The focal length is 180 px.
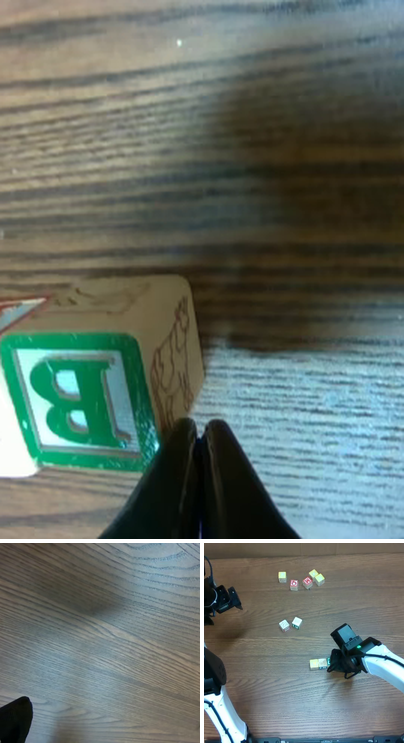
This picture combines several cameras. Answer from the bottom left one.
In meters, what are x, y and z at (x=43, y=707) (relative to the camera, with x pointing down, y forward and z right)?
(0.106, 0.312, -0.092)

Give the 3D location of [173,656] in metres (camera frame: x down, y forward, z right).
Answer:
(0.021, 0.269, 0.114)

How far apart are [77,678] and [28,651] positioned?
8.0cm

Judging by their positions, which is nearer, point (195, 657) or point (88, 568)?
point (88, 568)

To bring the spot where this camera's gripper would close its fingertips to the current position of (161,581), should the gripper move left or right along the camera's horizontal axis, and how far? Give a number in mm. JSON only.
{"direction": "right", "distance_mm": 66}

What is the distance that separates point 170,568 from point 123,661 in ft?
0.474

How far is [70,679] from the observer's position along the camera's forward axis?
28.7cm

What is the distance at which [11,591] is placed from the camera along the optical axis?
0.229 m

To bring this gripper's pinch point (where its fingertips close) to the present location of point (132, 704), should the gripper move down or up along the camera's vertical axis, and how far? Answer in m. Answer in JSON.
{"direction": "down", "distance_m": 0.074}

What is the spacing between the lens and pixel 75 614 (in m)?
0.240

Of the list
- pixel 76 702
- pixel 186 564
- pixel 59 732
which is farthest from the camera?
pixel 59 732

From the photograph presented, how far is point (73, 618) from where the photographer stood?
24.3 cm

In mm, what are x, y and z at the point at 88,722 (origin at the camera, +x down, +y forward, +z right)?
(143, 330, -20)

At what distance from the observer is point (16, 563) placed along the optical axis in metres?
0.215

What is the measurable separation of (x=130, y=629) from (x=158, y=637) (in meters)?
0.043

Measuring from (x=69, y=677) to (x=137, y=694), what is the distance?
0.382 ft

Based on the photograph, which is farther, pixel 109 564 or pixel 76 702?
pixel 76 702

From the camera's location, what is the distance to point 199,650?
0.864 feet

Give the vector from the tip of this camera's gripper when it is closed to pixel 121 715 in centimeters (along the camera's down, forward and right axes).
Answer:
(9.7, 22.9, 2.7)

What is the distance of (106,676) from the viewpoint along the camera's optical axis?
28.4 centimetres

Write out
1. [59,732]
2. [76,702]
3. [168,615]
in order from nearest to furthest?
1. [168,615]
2. [76,702]
3. [59,732]

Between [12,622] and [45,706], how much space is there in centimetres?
14.7

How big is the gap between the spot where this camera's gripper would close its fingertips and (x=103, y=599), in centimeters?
16.4

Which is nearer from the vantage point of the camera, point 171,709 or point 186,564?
point 186,564

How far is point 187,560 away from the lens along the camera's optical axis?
208mm

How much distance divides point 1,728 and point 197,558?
247mm

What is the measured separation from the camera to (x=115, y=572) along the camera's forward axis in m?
0.217
